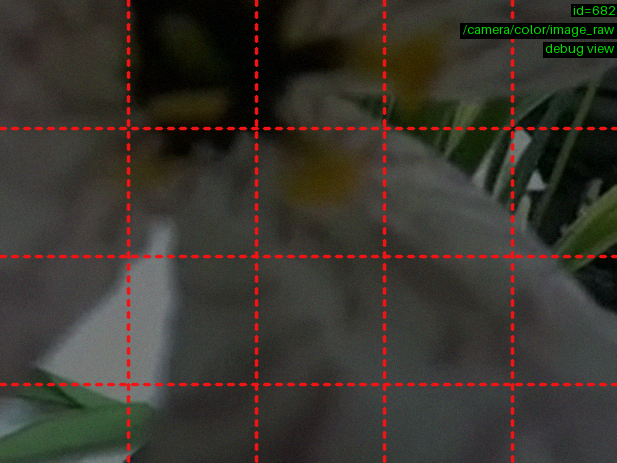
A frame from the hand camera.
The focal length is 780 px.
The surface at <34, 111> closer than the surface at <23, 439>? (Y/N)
Y
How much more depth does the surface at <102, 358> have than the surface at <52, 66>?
34.8cm
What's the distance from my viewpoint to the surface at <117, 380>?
39.3cm
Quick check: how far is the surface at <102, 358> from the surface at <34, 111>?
36.8cm
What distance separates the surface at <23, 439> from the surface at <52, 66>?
31.8cm
